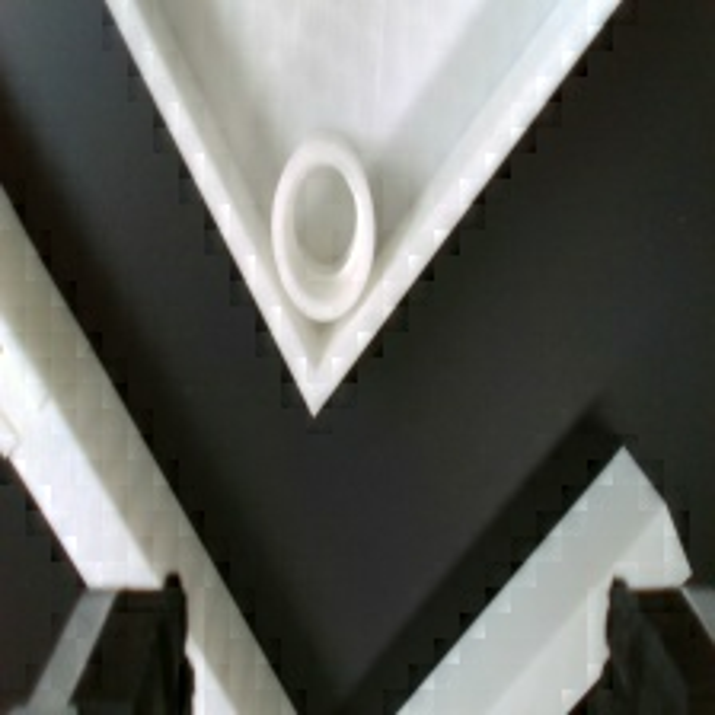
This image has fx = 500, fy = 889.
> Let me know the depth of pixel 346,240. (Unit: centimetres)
18.7 centimetres
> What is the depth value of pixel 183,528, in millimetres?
197 millimetres
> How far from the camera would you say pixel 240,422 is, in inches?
7.9 inches
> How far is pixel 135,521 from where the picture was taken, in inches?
7.0 inches
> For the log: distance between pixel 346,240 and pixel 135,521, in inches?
3.7 inches
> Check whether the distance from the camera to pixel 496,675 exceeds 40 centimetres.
no
